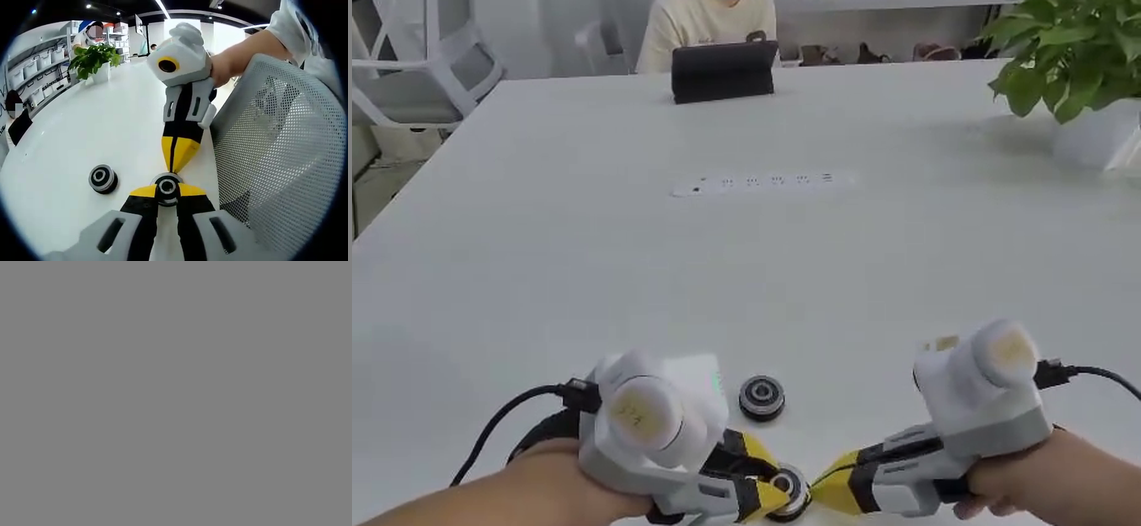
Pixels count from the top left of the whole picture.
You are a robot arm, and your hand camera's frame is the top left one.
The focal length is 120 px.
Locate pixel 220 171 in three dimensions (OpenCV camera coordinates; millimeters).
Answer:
(82, 66, 175)

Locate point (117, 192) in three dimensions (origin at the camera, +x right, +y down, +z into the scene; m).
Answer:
(-0.074, 0.083, 0.129)

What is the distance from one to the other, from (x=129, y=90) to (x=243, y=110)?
0.402m

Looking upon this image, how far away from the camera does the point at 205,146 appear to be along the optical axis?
0.196 meters

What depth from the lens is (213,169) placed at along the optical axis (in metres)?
0.158

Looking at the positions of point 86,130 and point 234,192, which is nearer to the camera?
point 234,192

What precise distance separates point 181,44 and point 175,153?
0.433ft

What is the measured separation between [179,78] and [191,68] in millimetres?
28

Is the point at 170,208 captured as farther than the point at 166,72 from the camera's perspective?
No

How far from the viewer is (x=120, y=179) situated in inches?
5.72

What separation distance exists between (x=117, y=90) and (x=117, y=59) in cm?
30.4

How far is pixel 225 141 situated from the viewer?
19.9 cm

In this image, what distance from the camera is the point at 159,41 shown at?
3863 millimetres

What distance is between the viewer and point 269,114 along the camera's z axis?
4.86 inches

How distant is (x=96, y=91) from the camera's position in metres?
0.478

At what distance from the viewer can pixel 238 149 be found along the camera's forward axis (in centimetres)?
16.6

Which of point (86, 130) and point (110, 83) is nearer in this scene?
point (86, 130)
